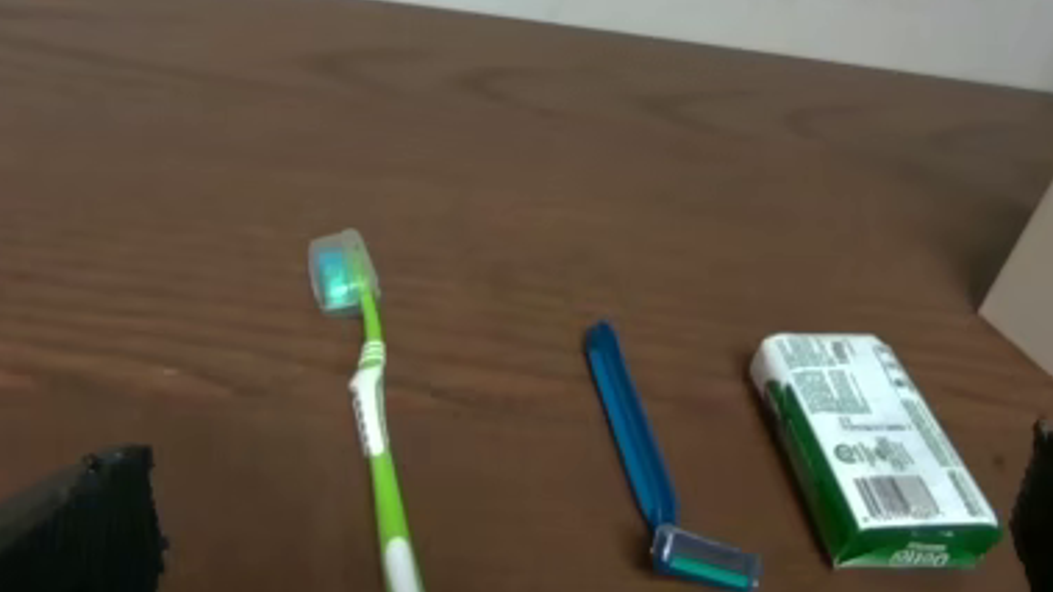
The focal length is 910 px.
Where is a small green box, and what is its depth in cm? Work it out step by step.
Location: (887, 487)
Endpoints: (795, 335), (929, 566)
Apparent size = √((929 - 795)² + (566 - 335)²) = 267 px
Physical size ≈ 8.9 cm
Distance from the camera = focal length × physical size / apparent size = 910 × 8.9 / 267 = 30.3 cm
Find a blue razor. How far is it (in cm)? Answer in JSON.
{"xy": [690, 557], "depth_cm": 27.4}
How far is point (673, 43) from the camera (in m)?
0.64
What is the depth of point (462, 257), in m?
0.39
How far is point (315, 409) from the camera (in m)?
0.30
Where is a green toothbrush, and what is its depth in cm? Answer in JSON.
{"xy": [345, 279], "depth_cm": 34.6}
